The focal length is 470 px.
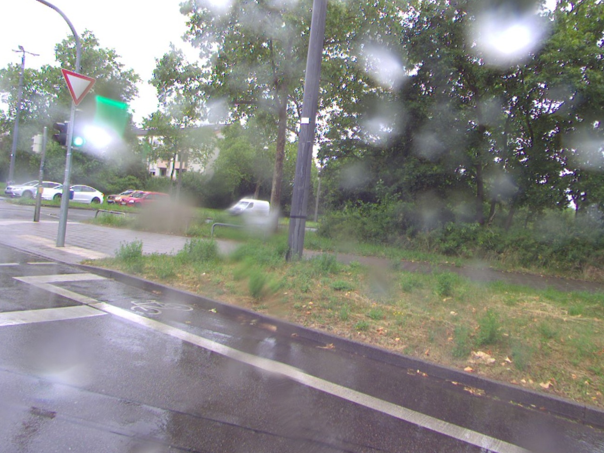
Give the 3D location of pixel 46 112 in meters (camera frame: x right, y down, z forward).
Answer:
(-24.18, -10.47, 44.85)

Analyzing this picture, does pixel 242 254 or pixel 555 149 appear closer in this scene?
pixel 242 254

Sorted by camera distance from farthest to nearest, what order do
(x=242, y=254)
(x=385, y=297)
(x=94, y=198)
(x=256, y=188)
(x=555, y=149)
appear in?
(x=256, y=188) → (x=94, y=198) → (x=555, y=149) → (x=242, y=254) → (x=385, y=297)

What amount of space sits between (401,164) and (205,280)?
13.6 m

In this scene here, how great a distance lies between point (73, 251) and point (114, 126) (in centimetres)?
3633

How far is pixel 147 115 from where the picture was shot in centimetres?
5070

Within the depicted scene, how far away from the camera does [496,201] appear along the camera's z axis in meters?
19.3

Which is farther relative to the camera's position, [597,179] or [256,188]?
[256,188]

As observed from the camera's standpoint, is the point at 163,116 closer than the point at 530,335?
No

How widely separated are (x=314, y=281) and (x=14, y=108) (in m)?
40.2

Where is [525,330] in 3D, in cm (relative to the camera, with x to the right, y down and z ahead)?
(277, 123, 569)

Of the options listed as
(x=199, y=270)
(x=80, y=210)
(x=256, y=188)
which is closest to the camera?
(x=199, y=270)

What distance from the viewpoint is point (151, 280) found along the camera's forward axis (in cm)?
823

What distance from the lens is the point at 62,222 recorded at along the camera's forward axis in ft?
58.5

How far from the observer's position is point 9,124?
41863mm

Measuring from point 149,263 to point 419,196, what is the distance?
1100cm

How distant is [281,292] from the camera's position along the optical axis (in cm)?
749

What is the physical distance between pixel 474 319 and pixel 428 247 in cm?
975

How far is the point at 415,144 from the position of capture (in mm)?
17802

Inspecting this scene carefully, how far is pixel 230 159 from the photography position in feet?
202

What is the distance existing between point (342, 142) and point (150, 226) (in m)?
17.0

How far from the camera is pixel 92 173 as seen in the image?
200 feet

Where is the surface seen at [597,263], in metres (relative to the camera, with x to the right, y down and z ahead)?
(8.31, 1.00, 12.84)
